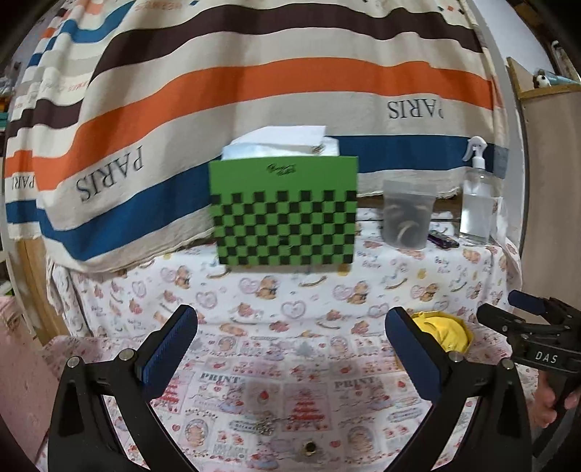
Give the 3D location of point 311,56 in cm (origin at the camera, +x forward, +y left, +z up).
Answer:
(27.1, -3.7, 30.6)

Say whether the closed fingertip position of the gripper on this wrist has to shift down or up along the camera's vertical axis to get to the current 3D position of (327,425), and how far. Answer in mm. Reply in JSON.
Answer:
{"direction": "down", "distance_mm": 167}

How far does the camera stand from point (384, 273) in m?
0.306

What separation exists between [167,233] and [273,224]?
0.564ft

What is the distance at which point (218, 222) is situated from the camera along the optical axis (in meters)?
0.264

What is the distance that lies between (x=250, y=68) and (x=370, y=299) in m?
0.418

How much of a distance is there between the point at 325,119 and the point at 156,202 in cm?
28.9

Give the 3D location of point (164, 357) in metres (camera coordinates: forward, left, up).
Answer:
(0.069, 0.049, -0.045)

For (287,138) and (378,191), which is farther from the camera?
(378,191)

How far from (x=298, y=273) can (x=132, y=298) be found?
0.300 meters

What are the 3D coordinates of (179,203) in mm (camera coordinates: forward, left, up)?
(295, 161, 57)

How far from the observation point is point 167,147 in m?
0.251

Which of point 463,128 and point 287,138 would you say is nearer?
point 287,138

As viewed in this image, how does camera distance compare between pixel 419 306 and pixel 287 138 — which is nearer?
pixel 287 138

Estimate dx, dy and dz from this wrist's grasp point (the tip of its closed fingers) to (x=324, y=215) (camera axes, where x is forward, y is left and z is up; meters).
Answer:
(0.127, -0.041, 0.067)

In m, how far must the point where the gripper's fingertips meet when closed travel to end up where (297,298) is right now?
0.189

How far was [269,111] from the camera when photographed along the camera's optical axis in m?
0.316

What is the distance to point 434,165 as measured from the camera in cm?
32.4

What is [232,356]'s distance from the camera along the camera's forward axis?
0.951 feet

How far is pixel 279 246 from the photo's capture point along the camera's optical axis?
0.272 m

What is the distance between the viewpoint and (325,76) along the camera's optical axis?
0.287m

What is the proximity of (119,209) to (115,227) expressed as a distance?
0.093 ft

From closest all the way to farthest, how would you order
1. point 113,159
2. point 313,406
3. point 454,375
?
point 454,375 → point 313,406 → point 113,159

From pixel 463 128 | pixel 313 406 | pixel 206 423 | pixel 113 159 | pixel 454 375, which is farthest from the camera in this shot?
pixel 463 128

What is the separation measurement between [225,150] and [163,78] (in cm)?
15.9

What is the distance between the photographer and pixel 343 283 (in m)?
0.307

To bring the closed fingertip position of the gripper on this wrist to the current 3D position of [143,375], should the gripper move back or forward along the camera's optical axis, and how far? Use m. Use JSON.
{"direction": "back", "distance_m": 0.076}
